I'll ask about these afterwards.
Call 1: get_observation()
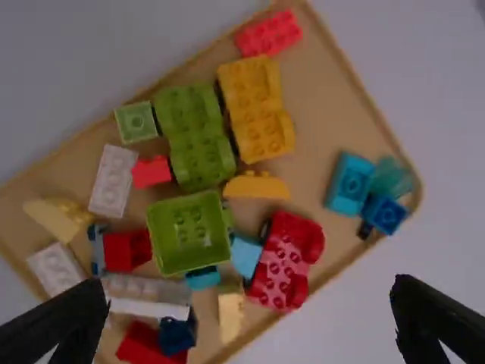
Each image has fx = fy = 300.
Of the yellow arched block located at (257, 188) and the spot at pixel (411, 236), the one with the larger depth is the spot at pixel (411, 236).
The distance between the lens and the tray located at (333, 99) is 31.2 cm.
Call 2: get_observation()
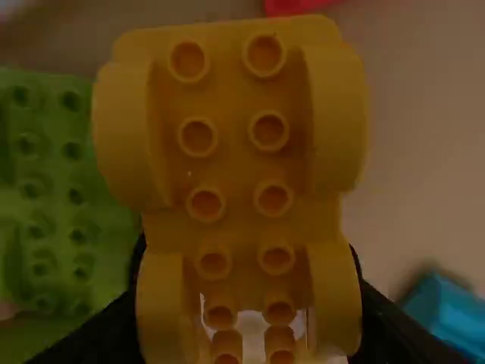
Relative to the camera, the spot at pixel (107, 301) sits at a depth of 10.6 cm.
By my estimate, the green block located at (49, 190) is 9.8 cm from the camera.
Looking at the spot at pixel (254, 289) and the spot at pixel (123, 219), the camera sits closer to the spot at pixel (254, 289).
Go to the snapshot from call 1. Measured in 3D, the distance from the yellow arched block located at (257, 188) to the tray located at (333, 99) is 12.9 cm.
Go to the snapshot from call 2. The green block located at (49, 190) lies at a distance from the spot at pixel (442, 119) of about 14.4 cm.
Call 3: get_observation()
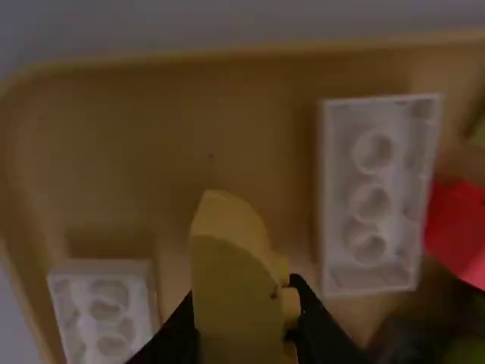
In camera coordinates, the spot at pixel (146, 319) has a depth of 9.8 cm.
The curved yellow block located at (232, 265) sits 6.5 cm from the camera.
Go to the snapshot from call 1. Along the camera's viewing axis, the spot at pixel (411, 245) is 33.6 cm out.
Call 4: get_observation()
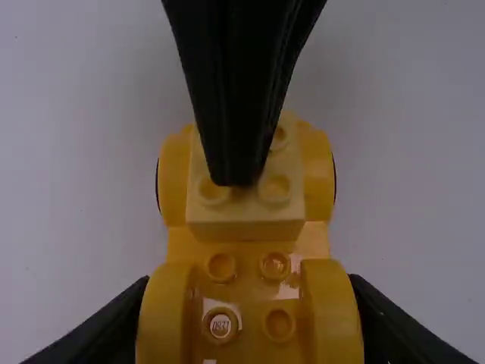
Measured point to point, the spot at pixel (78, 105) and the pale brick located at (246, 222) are 11.4 cm apart.
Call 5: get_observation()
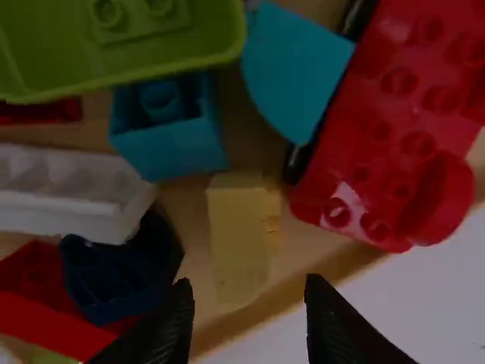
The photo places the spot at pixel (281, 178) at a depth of 12.1 cm.
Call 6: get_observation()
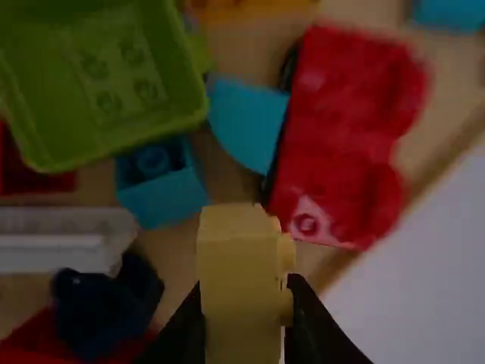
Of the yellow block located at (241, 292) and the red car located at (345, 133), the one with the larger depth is the red car.
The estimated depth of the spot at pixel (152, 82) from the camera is 10.2 cm.
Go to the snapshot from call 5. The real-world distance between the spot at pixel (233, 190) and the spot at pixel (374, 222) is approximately 5.3 cm.
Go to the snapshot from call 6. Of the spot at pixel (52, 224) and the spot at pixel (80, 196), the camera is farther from the spot at pixel (80, 196).
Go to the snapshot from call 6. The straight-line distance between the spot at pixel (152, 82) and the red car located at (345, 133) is 7.2 cm.
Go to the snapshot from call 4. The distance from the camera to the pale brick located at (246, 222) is 7.7 cm.
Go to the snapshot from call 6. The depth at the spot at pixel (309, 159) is 11.3 cm.
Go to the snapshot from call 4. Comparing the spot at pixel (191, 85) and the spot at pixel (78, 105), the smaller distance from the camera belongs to the spot at pixel (191, 85).
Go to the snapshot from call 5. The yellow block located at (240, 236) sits 10.2 cm from the camera.
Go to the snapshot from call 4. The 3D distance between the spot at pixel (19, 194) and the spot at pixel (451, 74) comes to 20.8 cm.
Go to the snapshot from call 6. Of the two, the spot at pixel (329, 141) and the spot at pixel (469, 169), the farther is the spot at pixel (469, 169).
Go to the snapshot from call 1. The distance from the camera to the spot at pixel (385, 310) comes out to 33.6 cm.
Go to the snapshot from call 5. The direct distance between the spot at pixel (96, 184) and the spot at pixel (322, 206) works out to 8.0 cm.
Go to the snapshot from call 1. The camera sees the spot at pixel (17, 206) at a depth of 27.7 cm.
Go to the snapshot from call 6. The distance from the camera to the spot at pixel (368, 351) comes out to 15.4 cm.
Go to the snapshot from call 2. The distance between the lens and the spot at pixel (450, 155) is 11.7 cm.
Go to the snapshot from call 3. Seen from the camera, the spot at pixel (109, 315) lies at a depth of 9.7 cm.
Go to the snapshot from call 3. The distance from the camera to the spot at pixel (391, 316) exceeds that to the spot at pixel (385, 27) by 3.6 cm.
